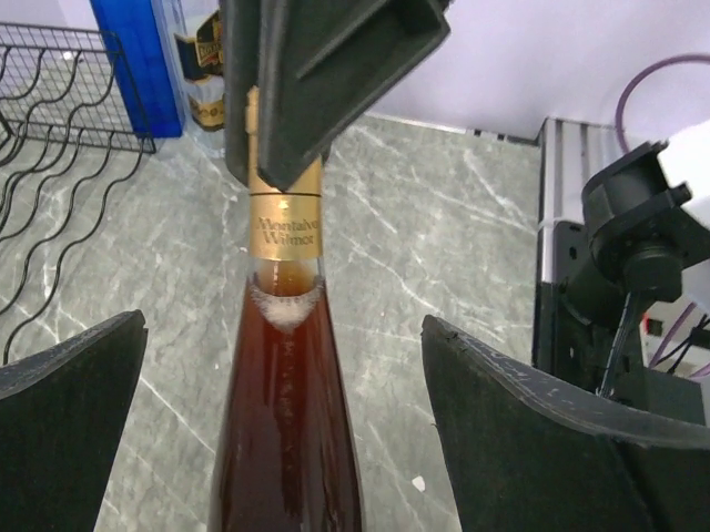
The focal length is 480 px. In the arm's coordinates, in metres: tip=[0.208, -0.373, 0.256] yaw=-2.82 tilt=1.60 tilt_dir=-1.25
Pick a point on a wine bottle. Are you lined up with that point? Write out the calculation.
Wine bottle: pixel (284, 482)
Going straight down, the gripper lands at: (287, 381)
Error right in the image ≈ -0.002 m
Error up in the image ≈ -0.028 m
Image right, in the arm's axes = (cos(yaw), sin(yaw)) = (cos(-2.82), sin(-2.82)) = (-0.949, -0.316)
Image up, in the arm's axes = (-sin(yaw), cos(yaw)) = (0.316, -0.949)
Move = error right × image right + error up × image up = -0.002 × (-0.949, -0.316) + (-0.028) × (0.316, -0.949) = (-0.007, 0.027) m
Goal = tip + move = (0.208, -0.373) + (-0.007, 0.027) = (0.201, -0.346) m
Distance to move = √((-0.007)² + 0.027²) = 0.028 m
Lined up (within 0.02 m)? 0.028 ≥ 0.02, so no
